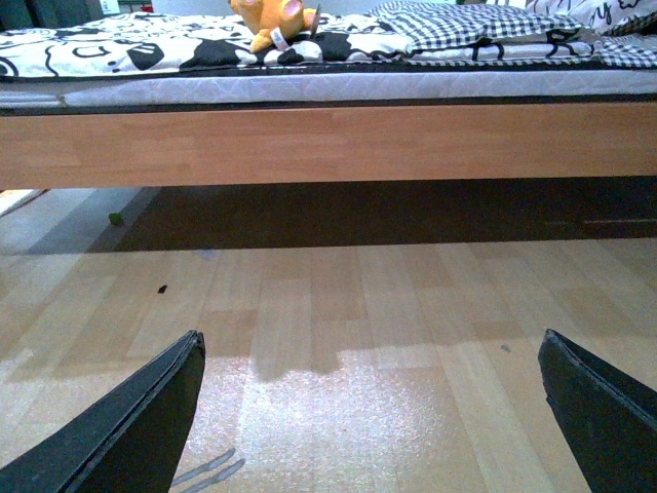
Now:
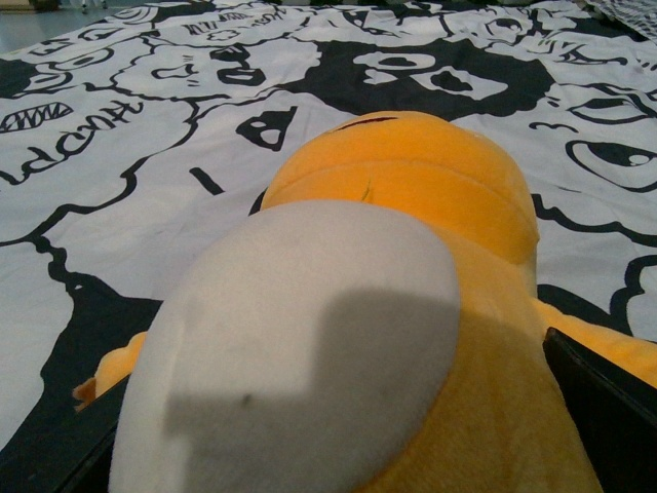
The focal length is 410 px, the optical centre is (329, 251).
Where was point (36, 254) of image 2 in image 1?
out of view
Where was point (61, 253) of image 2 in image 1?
out of view
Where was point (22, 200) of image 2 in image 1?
out of view
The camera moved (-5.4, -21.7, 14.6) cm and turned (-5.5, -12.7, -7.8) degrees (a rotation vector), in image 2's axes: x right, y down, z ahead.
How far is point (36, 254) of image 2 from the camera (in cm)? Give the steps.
In image 1: out of view, so can't triangulate
Depth ≈ 26.2 cm
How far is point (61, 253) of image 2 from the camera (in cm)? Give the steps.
In image 1: out of view, so can't triangulate
Depth ≈ 26.2 cm
